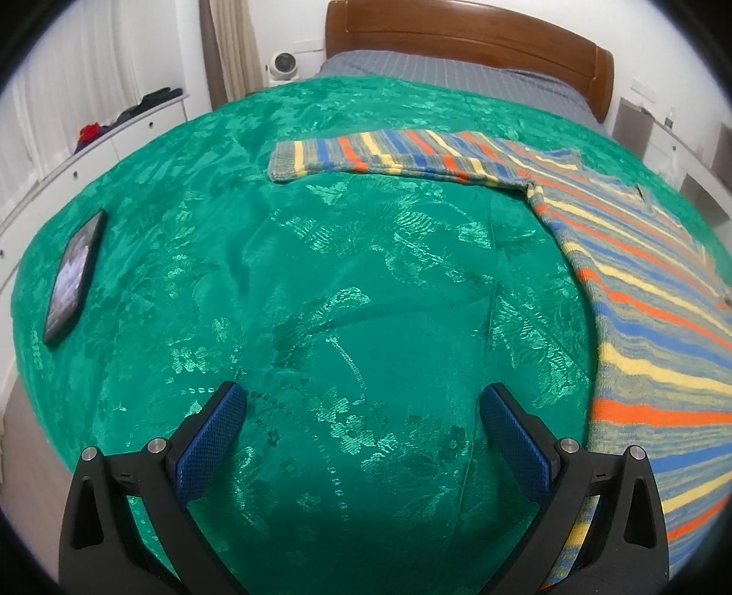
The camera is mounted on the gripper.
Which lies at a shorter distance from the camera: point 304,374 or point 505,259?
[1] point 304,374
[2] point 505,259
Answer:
1
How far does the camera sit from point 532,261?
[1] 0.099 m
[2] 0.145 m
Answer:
2
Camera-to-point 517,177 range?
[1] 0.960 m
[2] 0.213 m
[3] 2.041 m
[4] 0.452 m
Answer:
2
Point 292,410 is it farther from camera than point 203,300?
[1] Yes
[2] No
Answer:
2
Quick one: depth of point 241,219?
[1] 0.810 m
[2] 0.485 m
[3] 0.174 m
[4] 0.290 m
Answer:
3
